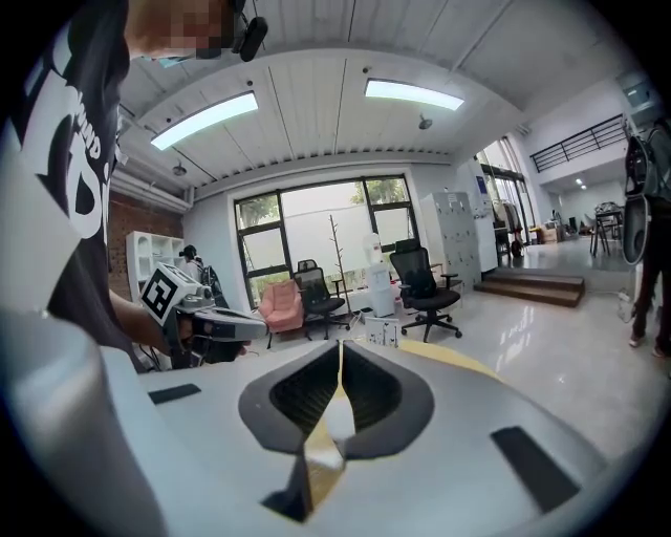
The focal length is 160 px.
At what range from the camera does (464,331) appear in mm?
1403

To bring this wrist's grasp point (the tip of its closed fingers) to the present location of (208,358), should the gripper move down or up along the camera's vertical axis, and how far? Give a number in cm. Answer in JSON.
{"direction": "down", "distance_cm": 9.3}

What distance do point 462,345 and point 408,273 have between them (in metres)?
1.002

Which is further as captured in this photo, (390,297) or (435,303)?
(390,297)

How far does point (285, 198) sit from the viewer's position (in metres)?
2.915

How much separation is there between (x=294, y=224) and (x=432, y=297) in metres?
2.574

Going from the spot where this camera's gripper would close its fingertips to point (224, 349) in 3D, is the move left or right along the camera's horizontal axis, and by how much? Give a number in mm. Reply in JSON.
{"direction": "left", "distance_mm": 168}

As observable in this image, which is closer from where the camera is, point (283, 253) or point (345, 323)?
point (345, 323)

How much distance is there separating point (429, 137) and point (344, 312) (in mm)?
3510

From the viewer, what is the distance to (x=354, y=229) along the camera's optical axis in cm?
302.5

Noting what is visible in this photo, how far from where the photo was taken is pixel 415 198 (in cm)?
288.3

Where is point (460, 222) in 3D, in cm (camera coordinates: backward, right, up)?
(-237.6, 215.8, 72.9)

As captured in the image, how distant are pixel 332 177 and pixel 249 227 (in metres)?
1.926

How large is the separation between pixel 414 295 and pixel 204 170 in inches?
148.16

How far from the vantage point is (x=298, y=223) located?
293.3cm

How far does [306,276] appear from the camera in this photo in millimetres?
2616

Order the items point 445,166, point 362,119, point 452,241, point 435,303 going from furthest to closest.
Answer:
point 445,166, point 452,241, point 362,119, point 435,303

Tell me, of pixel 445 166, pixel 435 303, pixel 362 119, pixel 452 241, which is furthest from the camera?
pixel 445 166

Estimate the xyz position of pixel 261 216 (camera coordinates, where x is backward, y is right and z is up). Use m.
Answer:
(-2.895, -1.551, 0.939)

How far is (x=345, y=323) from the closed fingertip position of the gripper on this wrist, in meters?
2.311

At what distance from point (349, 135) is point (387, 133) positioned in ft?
2.102

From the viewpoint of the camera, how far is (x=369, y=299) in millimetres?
2637

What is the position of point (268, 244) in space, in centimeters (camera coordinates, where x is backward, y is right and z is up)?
(-290.0, -136.7, 36.5)

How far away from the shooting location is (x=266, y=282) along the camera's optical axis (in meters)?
2.912

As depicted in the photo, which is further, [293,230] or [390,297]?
[293,230]

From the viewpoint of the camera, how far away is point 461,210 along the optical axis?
2.379m

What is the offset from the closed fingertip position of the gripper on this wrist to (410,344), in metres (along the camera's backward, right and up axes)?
(-0.334, 0.228, -0.200)
